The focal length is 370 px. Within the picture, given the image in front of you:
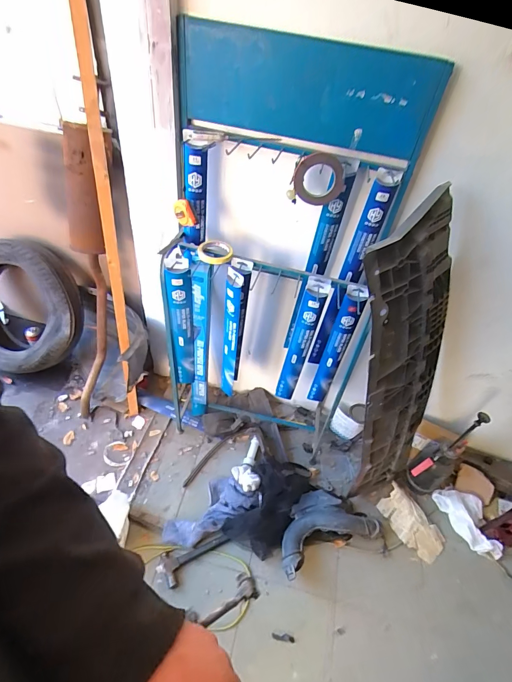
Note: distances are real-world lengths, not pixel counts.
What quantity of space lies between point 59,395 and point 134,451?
0.45 m

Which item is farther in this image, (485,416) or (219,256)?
(485,416)

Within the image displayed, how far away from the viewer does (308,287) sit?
1005 millimetres

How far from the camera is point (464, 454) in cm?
154.4

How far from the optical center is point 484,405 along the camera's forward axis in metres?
1.42

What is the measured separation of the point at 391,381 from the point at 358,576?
0.72 metres

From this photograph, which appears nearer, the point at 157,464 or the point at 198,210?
the point at 198,210

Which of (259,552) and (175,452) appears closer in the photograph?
(259,552)

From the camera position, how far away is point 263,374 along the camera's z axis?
161.3 centimetres

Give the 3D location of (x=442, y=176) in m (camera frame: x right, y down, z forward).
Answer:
(0.453, -0.399, 0.890)

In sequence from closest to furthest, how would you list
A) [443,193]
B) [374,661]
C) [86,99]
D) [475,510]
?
1. [443,193]
2. [86,99]
3. [374,661]
4. [475,510]

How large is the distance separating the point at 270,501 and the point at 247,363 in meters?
0.56

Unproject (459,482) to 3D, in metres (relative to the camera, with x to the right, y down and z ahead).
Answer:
(0.833, 0.579, 1.504)

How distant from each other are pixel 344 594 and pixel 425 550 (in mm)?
351

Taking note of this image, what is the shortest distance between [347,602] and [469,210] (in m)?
1.27

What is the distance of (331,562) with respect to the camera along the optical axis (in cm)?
130.3

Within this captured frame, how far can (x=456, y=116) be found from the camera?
812 millimetres

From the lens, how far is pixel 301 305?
1.05 metres

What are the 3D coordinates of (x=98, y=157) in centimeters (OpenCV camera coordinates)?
(-44.8, -52.0, 104.0)

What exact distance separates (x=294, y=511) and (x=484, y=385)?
2.772 feet

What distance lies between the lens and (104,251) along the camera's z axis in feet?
4.13

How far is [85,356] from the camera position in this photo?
1.78m

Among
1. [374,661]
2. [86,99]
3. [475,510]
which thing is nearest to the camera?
[86,99]
